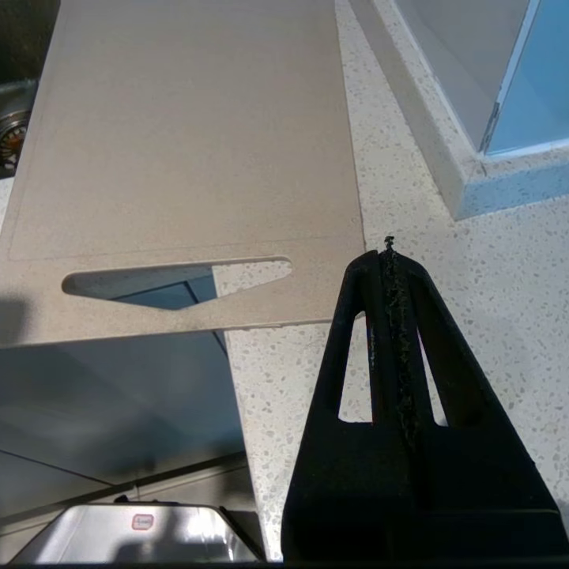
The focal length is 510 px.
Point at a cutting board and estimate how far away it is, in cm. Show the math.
Location: (188, 167)
Edges: (16, 174), (351, 149)
Apparent size = sqrt((351 - 16)**2 + (174 - 149)**2) = 336 px
Physical size ~ 24.5 cm
Depth = focal length * physical size / apparent size = 510 * 24.5 / 336 = 37.2 cm
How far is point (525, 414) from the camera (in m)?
0.294
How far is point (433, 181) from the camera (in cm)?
36.1
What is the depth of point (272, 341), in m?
0.316
